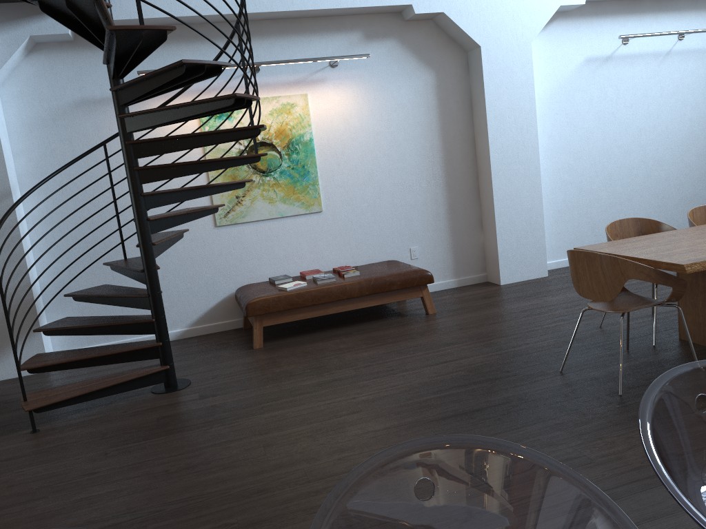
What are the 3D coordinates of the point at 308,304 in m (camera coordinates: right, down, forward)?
(-0.40, 0.36, 5.50)

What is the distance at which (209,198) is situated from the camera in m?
6.04

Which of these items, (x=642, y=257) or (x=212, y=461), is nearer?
(x=212, y=461)

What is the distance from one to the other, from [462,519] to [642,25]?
765 centimetres

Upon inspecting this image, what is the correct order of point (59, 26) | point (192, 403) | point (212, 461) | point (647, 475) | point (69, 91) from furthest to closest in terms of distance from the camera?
point (69, 91) > point (59, 26) > point (192, 403) > point (212, 461) > point (647, 475)

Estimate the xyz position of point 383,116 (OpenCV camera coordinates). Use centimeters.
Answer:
(32, -156, 644)

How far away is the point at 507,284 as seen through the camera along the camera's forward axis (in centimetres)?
675

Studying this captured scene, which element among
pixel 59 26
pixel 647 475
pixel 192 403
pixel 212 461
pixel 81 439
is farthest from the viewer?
pixel 59 26

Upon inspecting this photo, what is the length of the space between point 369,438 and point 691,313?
2477mm

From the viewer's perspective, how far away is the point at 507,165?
6584mm

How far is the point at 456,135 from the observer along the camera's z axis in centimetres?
670

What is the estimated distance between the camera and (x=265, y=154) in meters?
4.73

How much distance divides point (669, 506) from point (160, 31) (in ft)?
11.5

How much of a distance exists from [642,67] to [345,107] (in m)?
3.72

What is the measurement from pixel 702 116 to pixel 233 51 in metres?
5.77

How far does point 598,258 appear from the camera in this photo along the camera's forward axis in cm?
357

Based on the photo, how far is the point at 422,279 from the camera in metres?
5.79

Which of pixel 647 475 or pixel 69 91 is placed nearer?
pixel 647 475

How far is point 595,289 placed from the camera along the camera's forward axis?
3674mm

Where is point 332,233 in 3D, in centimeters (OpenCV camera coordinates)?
(-21, -33, 643)

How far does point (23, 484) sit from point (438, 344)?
2.99m

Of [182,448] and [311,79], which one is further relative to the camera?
[311,79]

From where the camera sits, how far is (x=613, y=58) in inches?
281
